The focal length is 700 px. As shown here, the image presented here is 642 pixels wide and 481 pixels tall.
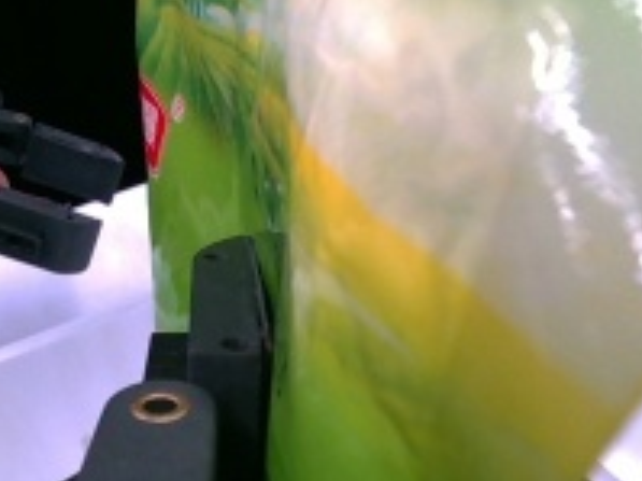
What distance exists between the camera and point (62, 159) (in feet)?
0.967

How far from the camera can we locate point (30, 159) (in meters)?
0.292

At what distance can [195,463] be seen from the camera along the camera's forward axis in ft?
0.210

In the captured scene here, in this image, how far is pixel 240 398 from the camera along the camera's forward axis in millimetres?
83

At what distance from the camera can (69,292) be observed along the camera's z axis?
0.371m

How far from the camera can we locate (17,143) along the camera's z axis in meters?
0.290

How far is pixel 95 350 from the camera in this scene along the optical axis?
7.20 inches

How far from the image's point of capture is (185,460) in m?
0.065

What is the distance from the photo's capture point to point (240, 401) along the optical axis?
0.083 meters
